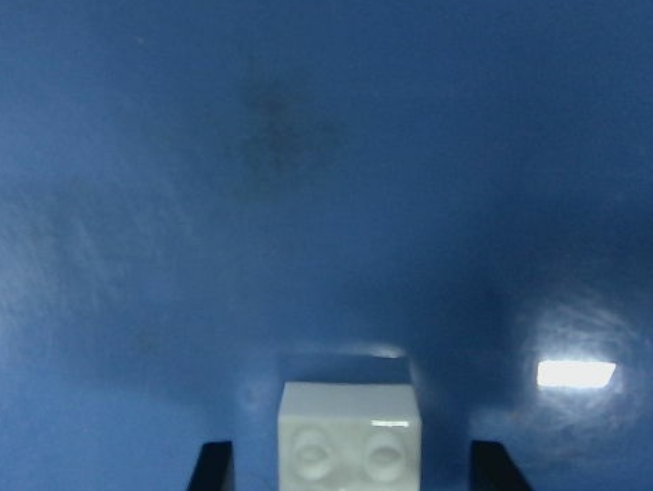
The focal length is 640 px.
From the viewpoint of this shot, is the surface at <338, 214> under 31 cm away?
yes

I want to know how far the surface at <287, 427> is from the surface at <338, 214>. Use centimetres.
5.0 cm

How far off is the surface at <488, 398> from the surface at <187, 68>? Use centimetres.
10.7 cm

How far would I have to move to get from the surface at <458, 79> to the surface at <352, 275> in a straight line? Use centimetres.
5.1 cm

